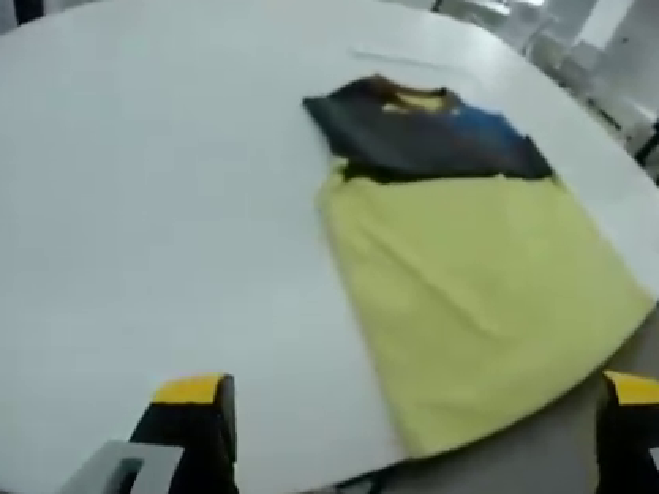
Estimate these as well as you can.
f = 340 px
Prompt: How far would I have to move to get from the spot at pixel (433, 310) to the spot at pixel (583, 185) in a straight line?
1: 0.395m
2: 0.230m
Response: 1: 0.395m

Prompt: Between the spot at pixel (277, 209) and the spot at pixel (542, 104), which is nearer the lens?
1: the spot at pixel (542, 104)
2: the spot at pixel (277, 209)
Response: 2: the spot at pixel (277, 209)

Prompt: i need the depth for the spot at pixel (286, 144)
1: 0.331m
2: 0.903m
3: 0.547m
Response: 1: 0.331m

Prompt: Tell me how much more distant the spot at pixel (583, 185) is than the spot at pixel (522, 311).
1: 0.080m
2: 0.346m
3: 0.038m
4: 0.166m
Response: 4: 0.166m

